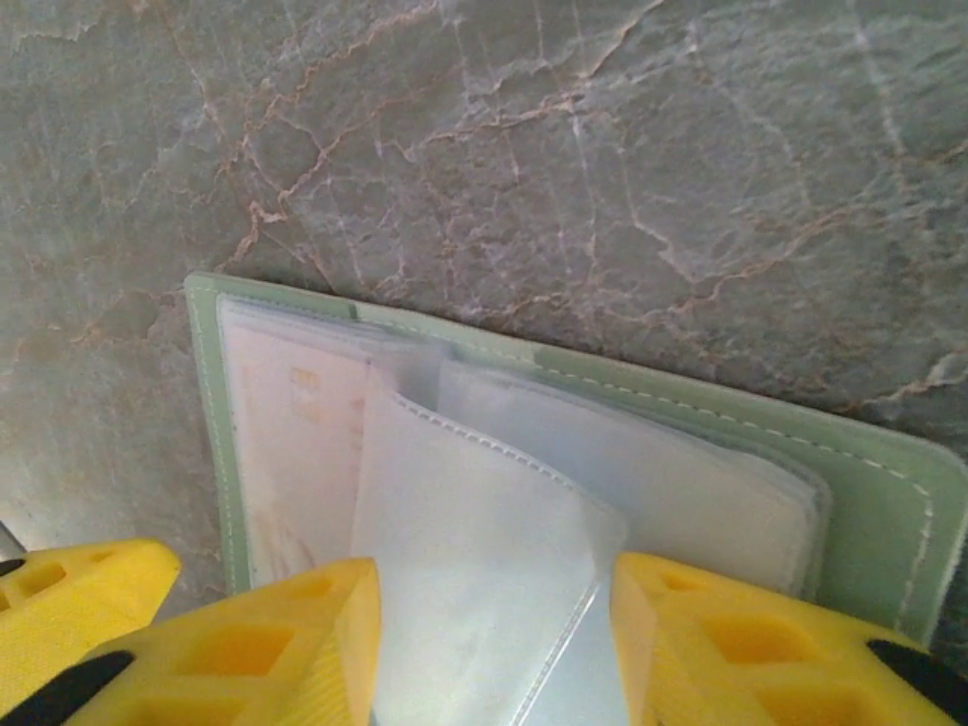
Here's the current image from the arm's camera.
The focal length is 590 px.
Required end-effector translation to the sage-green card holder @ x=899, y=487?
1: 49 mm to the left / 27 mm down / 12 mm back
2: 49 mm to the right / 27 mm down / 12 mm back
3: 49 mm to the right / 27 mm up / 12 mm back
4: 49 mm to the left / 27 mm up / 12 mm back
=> 3
